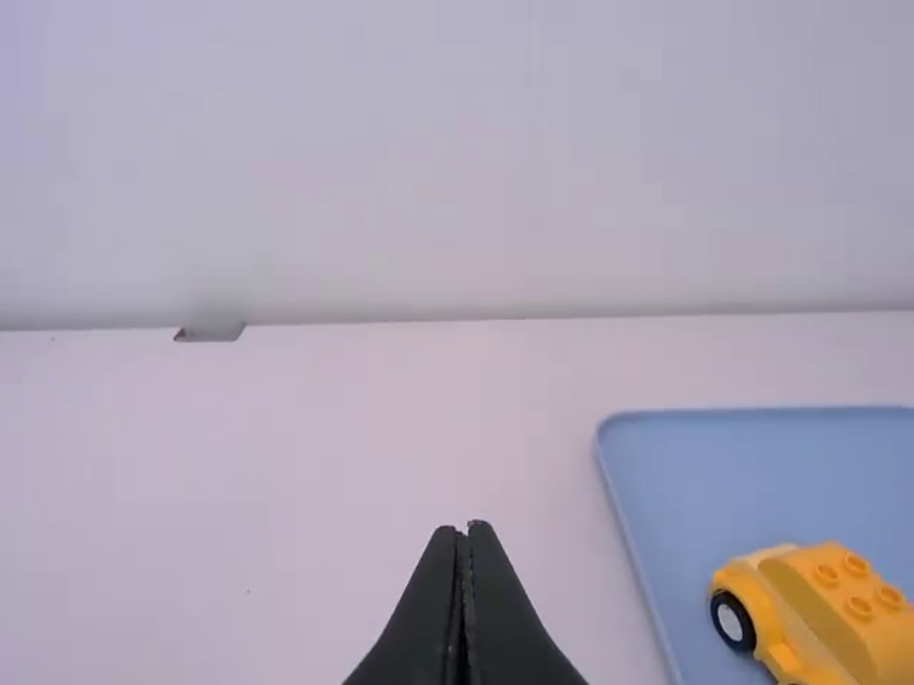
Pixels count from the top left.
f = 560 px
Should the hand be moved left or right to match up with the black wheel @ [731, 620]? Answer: right
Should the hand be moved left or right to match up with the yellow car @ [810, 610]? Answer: right
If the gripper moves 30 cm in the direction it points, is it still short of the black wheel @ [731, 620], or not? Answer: no
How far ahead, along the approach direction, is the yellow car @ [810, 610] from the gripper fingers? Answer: about 96 mm
